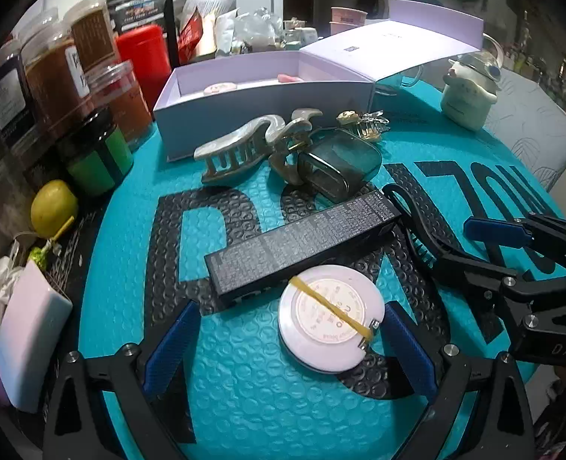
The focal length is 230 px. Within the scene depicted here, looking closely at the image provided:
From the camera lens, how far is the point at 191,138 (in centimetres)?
19.3

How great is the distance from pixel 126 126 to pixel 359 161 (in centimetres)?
25.3

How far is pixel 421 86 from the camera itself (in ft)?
1.358

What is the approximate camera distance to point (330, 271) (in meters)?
0.115

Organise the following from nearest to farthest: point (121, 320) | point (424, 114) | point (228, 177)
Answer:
point (121, 320)
point (228, 177)
point (424, 114)

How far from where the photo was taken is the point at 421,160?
20.1 centimetres

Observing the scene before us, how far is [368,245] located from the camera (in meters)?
0.140

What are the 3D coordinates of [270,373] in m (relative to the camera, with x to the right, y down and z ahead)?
(-0.006, 0.068, 0.094)

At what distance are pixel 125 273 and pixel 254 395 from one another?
11.4 centimetres

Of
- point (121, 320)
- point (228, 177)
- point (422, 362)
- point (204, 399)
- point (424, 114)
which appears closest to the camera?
point (422, 362)

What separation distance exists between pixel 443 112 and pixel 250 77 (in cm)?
36.1

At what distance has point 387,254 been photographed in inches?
5.31

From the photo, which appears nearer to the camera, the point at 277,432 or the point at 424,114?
the point at 277,432

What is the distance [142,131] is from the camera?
8.99 inches

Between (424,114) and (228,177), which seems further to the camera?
(424,114)

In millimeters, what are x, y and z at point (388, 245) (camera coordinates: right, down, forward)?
(69, 10, 140)

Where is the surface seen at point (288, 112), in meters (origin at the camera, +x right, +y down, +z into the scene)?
(0.005, -0.114, 0.201)

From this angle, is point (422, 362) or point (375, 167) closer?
point (422, 362)

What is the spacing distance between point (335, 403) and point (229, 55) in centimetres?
56.0

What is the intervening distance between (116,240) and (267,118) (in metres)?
0.158

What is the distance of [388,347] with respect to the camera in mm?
99

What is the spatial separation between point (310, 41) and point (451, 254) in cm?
55.0

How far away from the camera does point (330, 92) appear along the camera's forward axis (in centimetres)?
19.6
